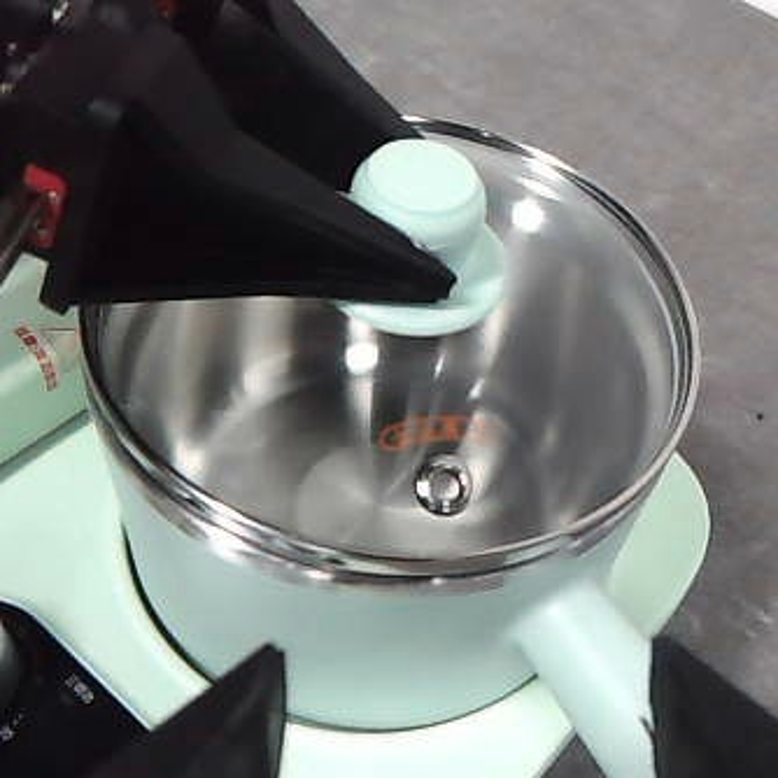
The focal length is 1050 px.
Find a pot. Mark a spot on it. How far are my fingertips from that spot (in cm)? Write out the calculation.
Where the fingertips would meet: at (474, 677), depth ≈ 12.3 cm
Pot: at (378, 492), depth ≈ 34.4 cm
Forward = object depth − fingertip depth = 34.4 − 12.3 = 22.1 cm
Right of the fingertips ≈ -3.0 cm
Down from the fingertips ≈ -0.7 cm
Distance = √(forward² + right² + down²) = √(22.1² + (-3.0)² + (-0.7)²) = 22.3 cm
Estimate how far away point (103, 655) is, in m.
0.300
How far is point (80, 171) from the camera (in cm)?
19.2
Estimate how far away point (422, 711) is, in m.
0.290
